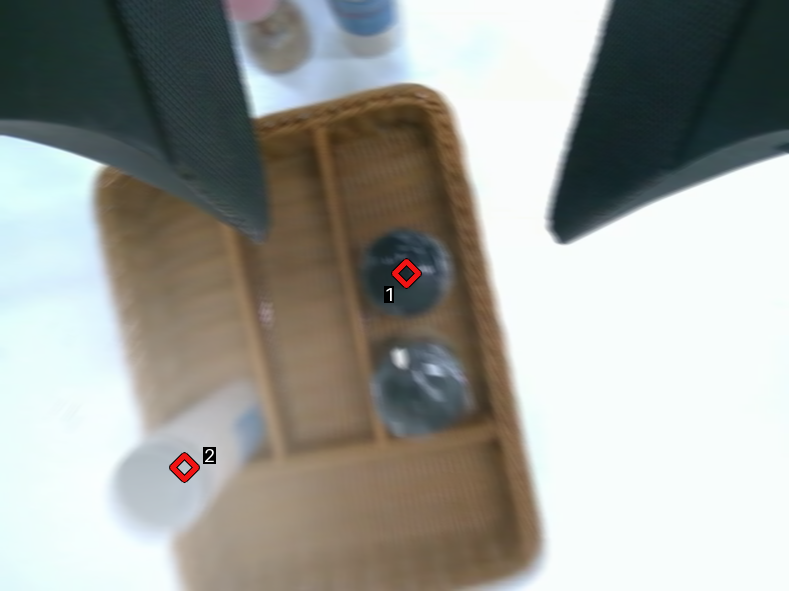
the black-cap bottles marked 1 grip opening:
58 mm
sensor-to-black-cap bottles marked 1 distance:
304 mm
